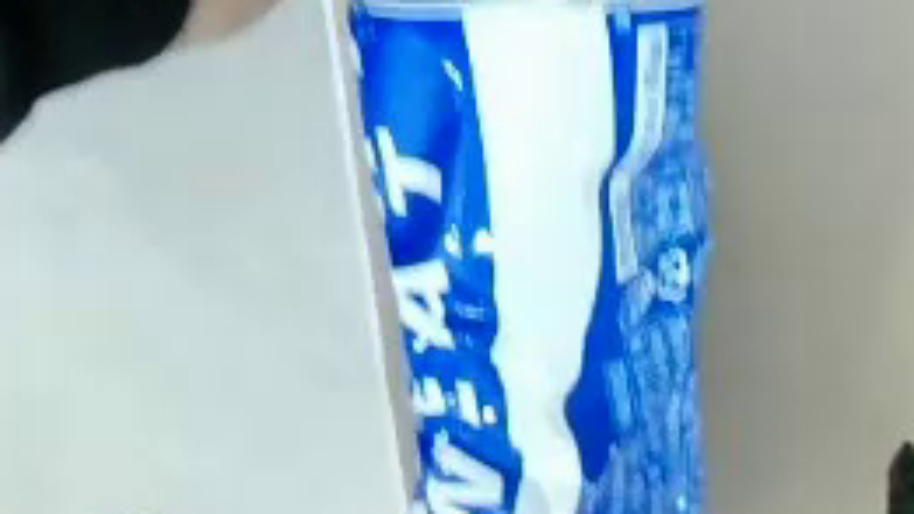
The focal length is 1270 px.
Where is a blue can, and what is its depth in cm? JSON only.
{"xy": [541, 344], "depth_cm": 16.9}
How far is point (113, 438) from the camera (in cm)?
138.4
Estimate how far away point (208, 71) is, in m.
1.215
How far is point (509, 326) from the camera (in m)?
0.168
